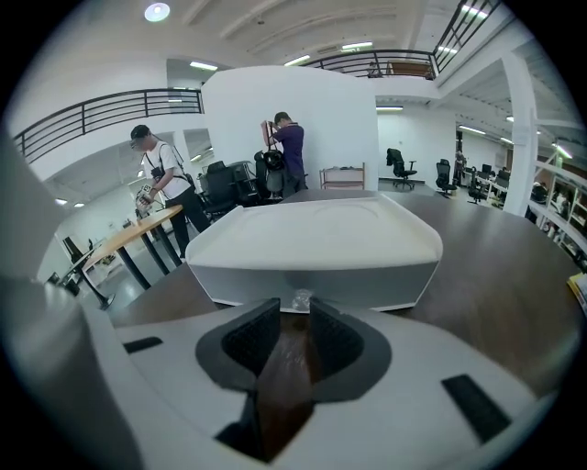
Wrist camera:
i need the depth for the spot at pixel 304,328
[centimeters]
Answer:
12.3 centimeters.
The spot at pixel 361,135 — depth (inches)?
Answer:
71.4 inches.
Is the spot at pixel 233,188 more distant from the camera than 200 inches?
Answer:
No.
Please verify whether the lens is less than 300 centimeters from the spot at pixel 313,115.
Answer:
Yes.
